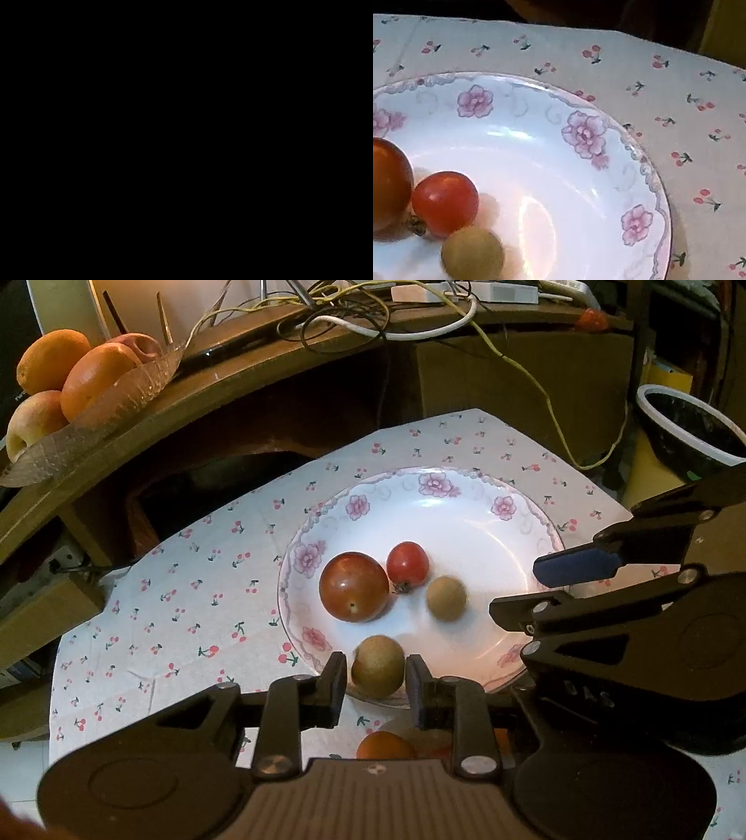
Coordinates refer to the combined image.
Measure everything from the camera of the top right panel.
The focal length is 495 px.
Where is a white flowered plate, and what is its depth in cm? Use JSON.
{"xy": [631, 165], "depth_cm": 21.8}
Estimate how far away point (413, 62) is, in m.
0.323
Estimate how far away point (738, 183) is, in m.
0.249
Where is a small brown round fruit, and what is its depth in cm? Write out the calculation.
Pixel: (472, 256)
Endpoints: (447, 274), (503, 246)
Apparent span = sqrt((503 - 447)^2 + (274 - 246)^2) = 63 px
Actual span: about 2.5 cm
Depth = focal length * actual span / apparent span = 495 * 2.5 / 63 = 19.6 cm
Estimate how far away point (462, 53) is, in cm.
32.6
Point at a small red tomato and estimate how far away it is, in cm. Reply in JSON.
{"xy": [445, 203], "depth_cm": 20.9}
